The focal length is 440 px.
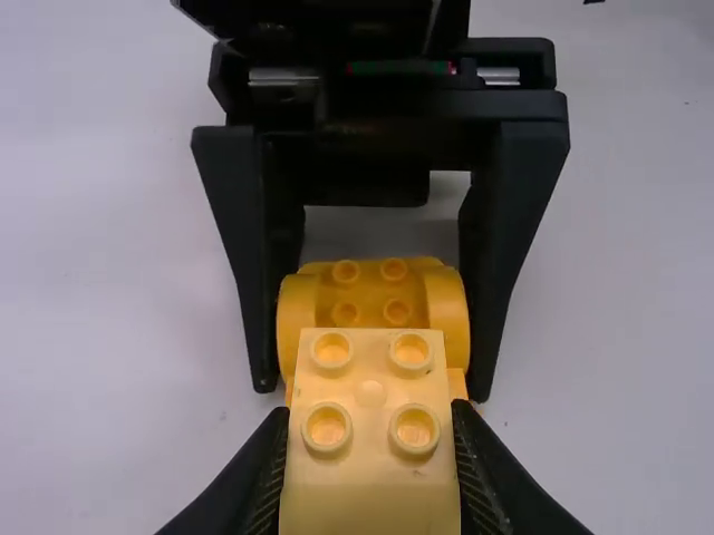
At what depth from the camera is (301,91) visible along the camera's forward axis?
12.7 centimetres

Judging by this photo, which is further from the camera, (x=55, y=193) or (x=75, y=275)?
(x=55, y=193)

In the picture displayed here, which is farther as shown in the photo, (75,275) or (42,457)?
(75,275)

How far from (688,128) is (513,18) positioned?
0.14 m

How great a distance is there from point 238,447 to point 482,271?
9.2 cm

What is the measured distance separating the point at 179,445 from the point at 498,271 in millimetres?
111

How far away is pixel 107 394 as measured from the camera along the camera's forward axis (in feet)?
0.48

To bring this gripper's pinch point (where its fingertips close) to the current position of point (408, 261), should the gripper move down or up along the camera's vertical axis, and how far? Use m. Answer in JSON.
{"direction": "up", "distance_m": 0.038}

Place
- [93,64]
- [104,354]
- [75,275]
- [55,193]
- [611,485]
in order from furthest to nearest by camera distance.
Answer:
[93,64] > [55,193] > [75,275] > [104,354] > [611,485]

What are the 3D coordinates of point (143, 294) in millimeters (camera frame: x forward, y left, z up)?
(170, 87, -9)

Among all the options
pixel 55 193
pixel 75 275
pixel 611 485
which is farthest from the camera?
pixel 55 193

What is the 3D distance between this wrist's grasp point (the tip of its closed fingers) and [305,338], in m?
0.02

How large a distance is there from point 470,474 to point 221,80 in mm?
119

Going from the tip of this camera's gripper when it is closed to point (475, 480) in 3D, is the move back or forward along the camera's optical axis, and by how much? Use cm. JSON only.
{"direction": "back", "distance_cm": 2.8}

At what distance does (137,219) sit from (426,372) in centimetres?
16.1

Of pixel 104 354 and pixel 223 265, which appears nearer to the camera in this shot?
pixel 104 354

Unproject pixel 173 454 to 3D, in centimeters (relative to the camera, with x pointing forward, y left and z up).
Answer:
(13.4, 6.0, -5.6)

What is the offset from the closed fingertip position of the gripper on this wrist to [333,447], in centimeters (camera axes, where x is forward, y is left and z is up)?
(-1.5, 0.7, 0.2)

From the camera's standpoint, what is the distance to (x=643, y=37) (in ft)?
0.89

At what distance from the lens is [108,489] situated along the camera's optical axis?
5.04 inches

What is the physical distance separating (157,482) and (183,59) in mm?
256

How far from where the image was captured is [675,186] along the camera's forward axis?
194 mm

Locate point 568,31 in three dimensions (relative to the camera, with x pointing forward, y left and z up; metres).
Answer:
(0.280, -0.131, 0.156)

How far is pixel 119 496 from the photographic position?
0.416 ft

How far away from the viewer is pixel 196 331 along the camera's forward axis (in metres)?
0.16

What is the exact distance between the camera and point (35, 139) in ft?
0.76

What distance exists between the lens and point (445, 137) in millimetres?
124
